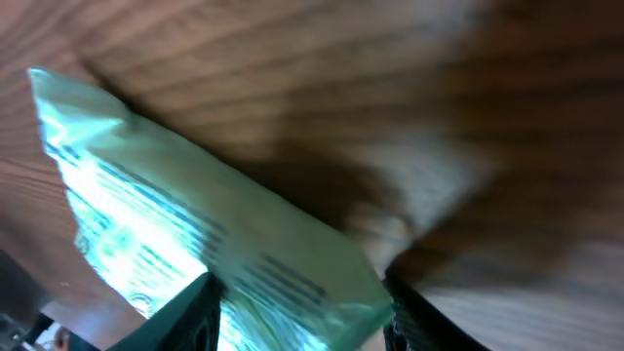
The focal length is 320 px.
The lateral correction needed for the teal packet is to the left.
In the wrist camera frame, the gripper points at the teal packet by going up.
